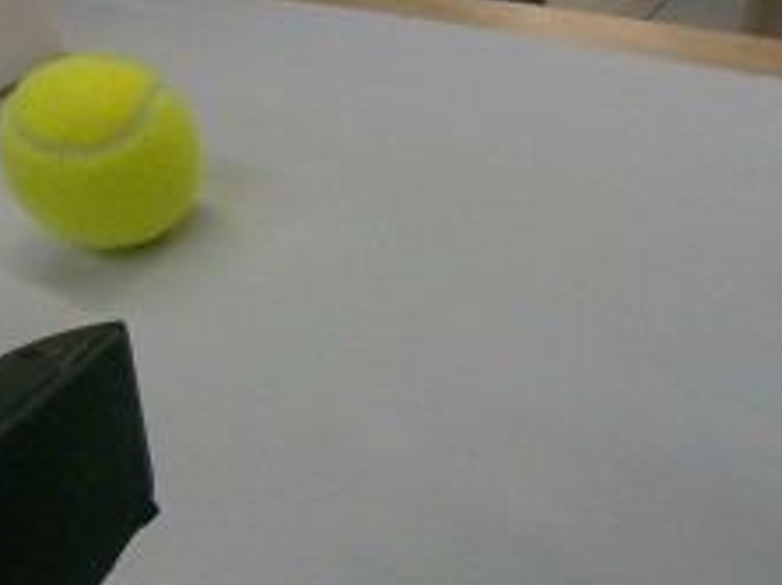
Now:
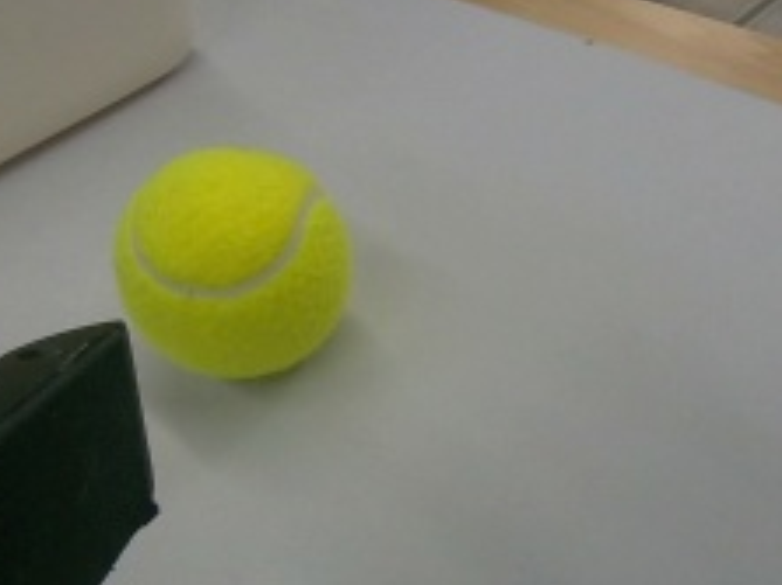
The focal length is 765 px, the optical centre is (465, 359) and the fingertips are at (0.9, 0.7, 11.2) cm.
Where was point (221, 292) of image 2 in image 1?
[88, 151]
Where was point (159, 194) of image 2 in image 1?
[31, 84]
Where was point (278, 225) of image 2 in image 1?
[131, 100]
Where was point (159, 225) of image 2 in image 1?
[32, 105]
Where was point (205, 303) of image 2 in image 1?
[75, 161]
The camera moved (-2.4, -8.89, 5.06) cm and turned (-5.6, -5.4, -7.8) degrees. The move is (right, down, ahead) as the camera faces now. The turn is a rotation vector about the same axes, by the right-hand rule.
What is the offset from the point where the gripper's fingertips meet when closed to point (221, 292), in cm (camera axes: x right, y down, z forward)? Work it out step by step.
In image 1: (88, 151)
Lens distortion: small
With the camera's turn undone = (88, 151) rotated by (5.6, 5.4, 7.8) degrees = (199, 34)
Parallax in y = 34 − 292 = -258 px
Pixels from centre = 34 − 359 = -325 px
Depth = (focal length × move down − pixels from centre × move ahead) ÷ parallax = (765 × (-8.89) − (-325) × 5.06) ÷ (-258) = (-6800.85 − (-1644.5)) ÷ (-258) = -5156.35 ÷ (-258) = 20.0 cm
Right of the camera = (x − centre x) × depth ÷ focal length = (221 − 465) × 20.0 ÷ 765 = -6.4 cm
Down from the camera = (y − centre y) × depth ÷ focal length = (292 − 359) × 20.0 ÷ 765 = -1.8 cm
Offset = (right, down, depth) − fingertips = (-6.4, -1.8, 20.0) − (0.9, 0.7, 11.2) = (-7.3, -2.5, 8.8) cm
Would closing now pinch that exact spot? no
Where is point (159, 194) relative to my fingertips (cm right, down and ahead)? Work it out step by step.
In image 1: (31, 84)
Lens distortion: small
With the camera's turn undone = (31, 84) rotated by (5.6, 5.4, 7.8) degrees = (151, -41)
Parallax in y = -41 − 194 = -235 px
Pixels from centre = -41 − 359 = -400 px
Depth = (focal length × move down − pixels from centre × move ahead) ÷ parallax = (765 × (-8.89) − (-400) × 5.06) ÷ (-235) = (-6800.85 − (-2024)) ÷ (-235) = -4776.85 ÷ (-235) = 20.3 cm
Right of the camera = (x − centre x) × depth ÷ focal length = (159 − 465) × 20.3 ÷ 765 = -8.1 cm
Down from the camera = (y − centre y) × depth ÷ focal length = (194 − 359) × 20.3 ÷ 765 = -4.4 cm
Offset = (right, down, depth) − fingertips = (-8.1, -4.4, 20.3) − (0.9, 0.7, 11.2) = (-9.0, -5.1, 9.1) cm
Would closing now pinch that exact spot? no
